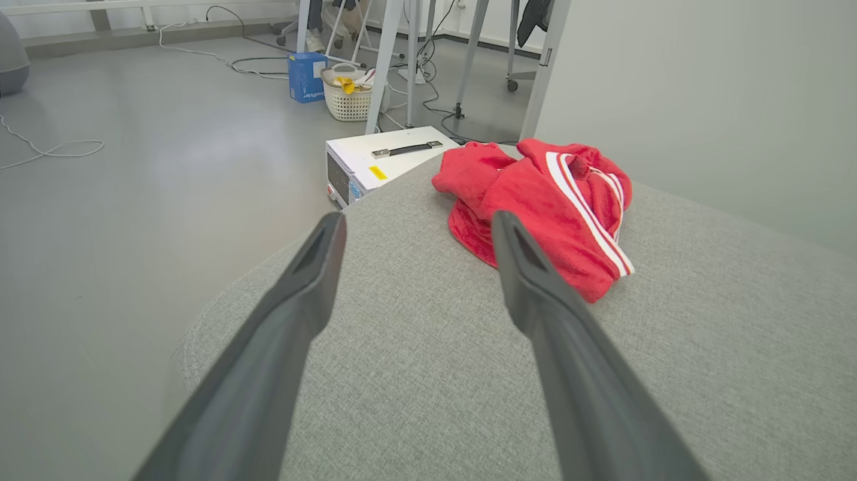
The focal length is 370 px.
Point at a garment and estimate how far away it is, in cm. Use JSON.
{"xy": [563, 189], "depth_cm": 28.0}
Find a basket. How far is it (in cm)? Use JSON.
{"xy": [349, 106], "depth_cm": 129.9}
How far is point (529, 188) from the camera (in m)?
0.27
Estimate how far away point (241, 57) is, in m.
2.05
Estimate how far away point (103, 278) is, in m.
0.71
